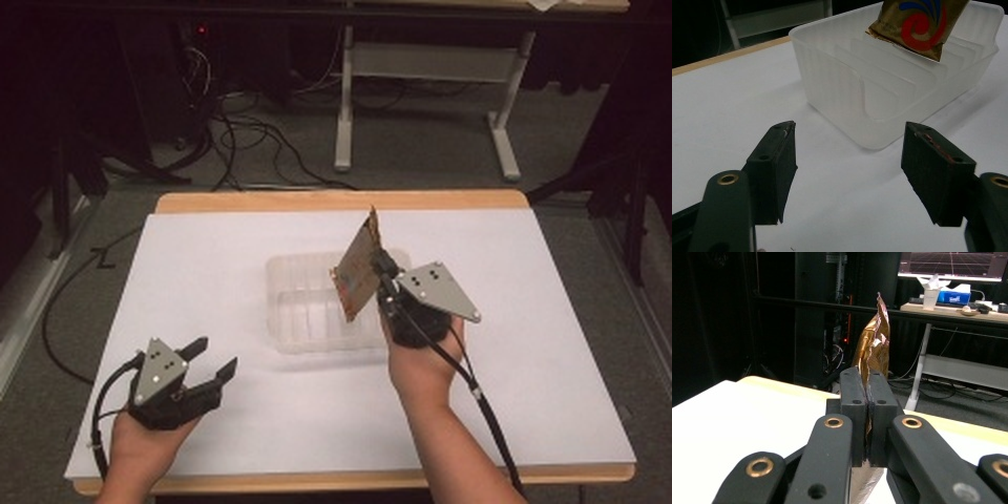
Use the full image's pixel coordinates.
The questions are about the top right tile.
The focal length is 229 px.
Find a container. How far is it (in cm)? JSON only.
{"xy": [852, 89], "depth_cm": 19.7}
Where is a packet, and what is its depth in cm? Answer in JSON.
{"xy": [918, 24], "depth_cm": 24.4}
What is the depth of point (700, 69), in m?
0.39
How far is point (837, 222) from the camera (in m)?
0.19
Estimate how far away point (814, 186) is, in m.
0.21
